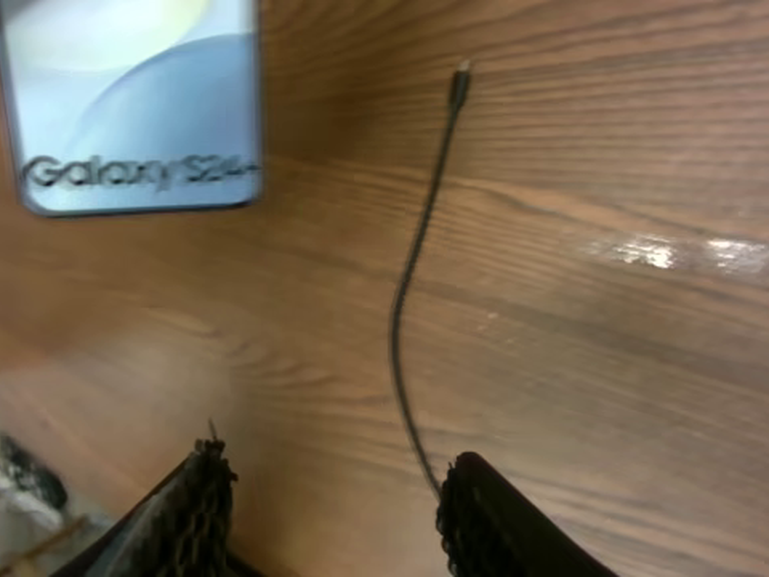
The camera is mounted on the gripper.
the phone ahead of fingertips along the gripper's axis: 0.097 meters
wrist frame vert delta from the gripper's centerline to the phone: Up by 0.060 meters
